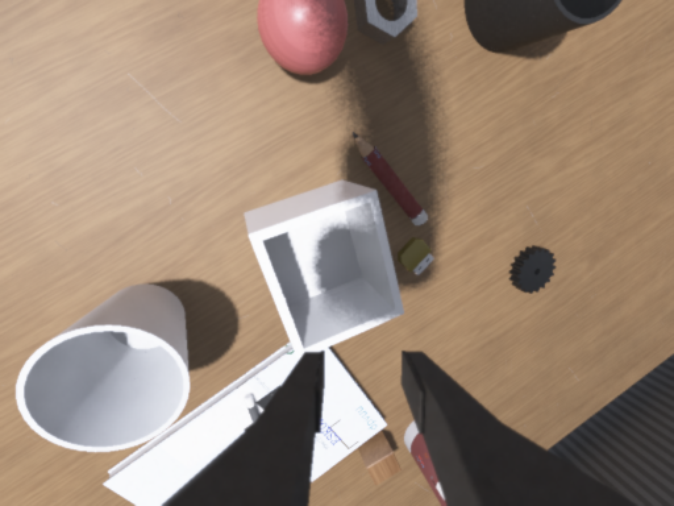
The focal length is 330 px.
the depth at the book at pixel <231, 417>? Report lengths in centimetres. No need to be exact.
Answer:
approx. 30cm
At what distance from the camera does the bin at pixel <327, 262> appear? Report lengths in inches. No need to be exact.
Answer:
approx. 11in
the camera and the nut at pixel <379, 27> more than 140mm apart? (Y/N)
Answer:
Y
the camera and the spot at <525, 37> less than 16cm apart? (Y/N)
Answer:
N
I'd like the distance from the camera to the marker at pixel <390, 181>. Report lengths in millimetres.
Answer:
approx. 275mm
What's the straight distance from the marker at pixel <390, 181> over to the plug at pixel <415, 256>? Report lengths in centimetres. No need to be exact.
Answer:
approx. 8cm
